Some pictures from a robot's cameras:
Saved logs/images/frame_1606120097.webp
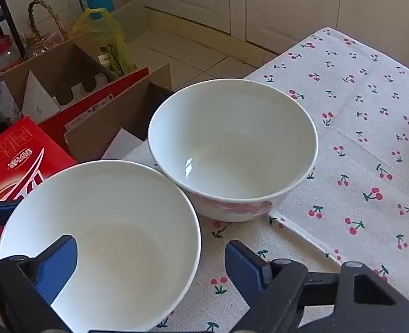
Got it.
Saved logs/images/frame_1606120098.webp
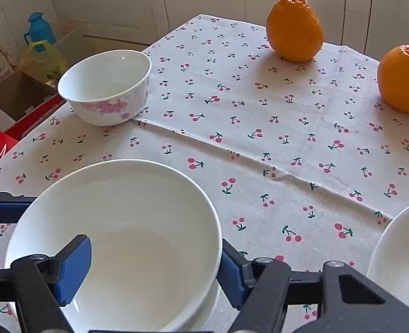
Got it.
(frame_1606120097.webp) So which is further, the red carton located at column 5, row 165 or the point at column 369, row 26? The point at column 369, row 26
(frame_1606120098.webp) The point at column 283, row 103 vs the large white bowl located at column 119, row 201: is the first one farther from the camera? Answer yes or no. Yes
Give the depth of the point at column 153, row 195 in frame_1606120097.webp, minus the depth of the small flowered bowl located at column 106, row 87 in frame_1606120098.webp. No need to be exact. -0.20 meters
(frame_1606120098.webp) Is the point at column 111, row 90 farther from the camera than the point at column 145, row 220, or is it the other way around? The point at column 111, row 90
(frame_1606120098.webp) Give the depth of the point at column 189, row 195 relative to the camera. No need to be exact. 0.15 meters
